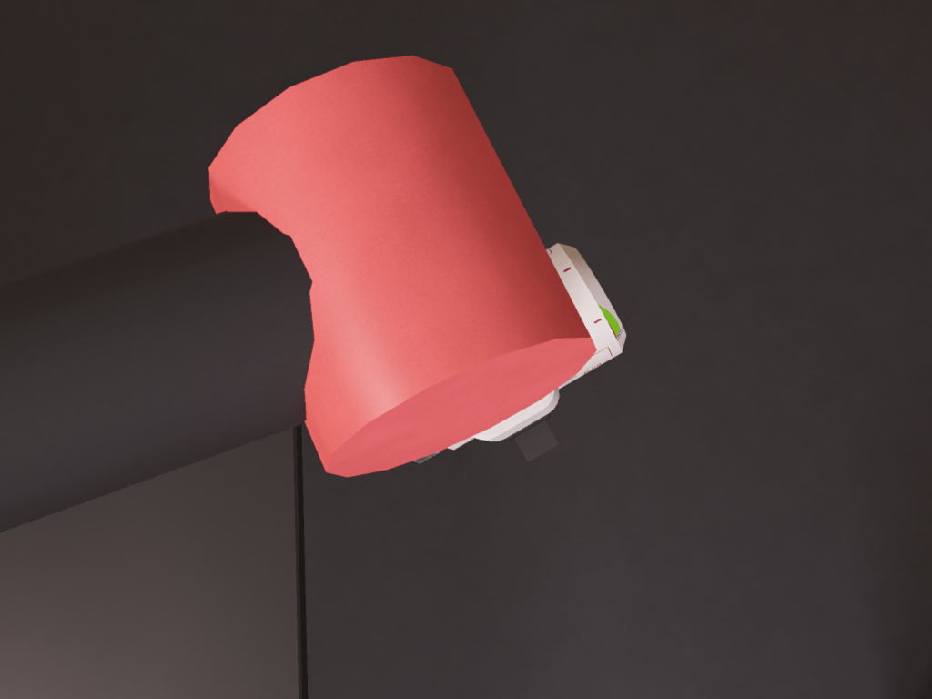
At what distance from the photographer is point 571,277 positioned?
493 millimetres

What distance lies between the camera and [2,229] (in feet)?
5.154

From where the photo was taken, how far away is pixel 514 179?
5.249 ft

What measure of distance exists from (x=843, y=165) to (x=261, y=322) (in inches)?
59.59

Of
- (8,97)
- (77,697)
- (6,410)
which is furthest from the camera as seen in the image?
(8,97)

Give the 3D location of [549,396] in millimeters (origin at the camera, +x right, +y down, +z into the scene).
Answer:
(34, 19, 423)

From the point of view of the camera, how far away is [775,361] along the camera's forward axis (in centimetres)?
151.8

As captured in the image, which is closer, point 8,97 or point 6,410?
point 6,410

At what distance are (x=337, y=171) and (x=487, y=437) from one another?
183 mm

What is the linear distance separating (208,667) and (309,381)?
0.439 m

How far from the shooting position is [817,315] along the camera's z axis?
1539 mm

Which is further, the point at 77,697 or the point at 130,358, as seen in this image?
the point at 77,697

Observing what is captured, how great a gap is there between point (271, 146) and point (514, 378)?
0.089 meters

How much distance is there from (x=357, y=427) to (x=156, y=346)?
0.177 ft

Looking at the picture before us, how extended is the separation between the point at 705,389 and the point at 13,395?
4.375 ft

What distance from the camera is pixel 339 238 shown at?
26.5cm

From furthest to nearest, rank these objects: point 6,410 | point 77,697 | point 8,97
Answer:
point 8,97, point 77,697, point 6,410

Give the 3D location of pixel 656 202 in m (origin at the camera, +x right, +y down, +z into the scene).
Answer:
(0.291, -0.224, 1.590)

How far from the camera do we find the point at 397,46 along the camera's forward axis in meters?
1.667

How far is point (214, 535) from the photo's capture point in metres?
0.673

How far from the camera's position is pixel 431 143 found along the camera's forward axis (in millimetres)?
275

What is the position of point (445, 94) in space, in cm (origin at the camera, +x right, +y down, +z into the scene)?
(-0.6, -7.1, 28.9)
